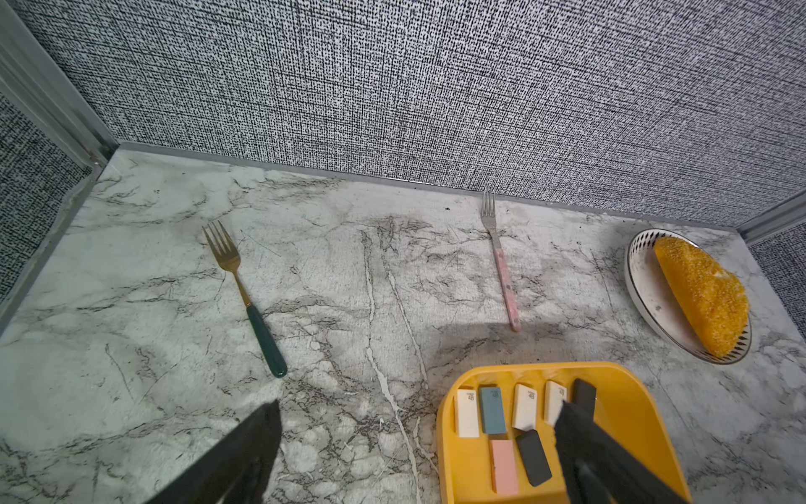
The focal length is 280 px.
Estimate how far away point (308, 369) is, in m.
0.30
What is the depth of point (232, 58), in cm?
32.9
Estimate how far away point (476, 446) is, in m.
0.30
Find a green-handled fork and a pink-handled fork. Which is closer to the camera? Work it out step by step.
Green-handled fork: at (225, 250), depth ≈ 33.8 cm
Pink-handled fork: at (488, 202), depth ≈ 45.9 cm
Depths: 33.8 < 45.9
Answer: green-handled fork
